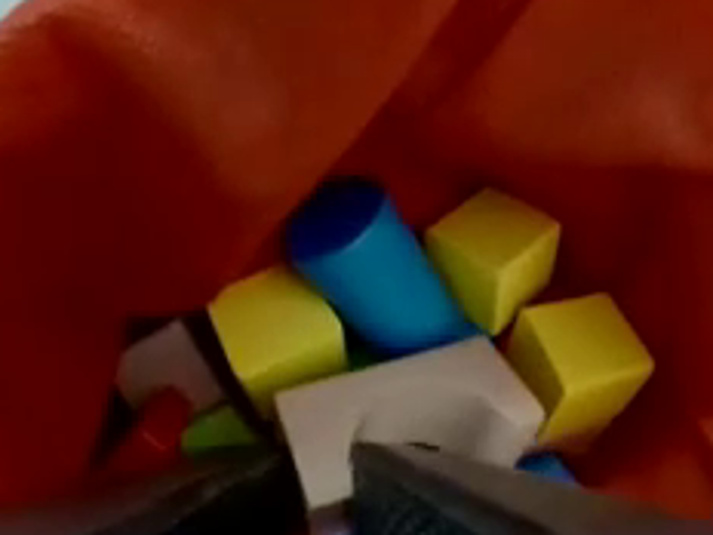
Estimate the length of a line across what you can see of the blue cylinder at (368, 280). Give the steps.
True size ≈ 2.9 cm
Opposite edges: (332, 306), (420, 245)
Size in pixels = sqrt((420 - 332)^2 + (306 - 245)^2) = 107 px
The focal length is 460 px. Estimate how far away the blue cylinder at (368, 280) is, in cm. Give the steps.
Distance from the camera = focal length * true size / size in pixels = 460 * 2.9 / 107 = 12.5 cm
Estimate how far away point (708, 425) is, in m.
0.095
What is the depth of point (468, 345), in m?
0.126
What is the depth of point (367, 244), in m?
0.111
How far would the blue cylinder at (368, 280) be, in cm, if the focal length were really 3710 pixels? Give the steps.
Distance from the camera = focal length * true size / size in pixels = 3710 * 2.9 / 107 = 100.6 cm
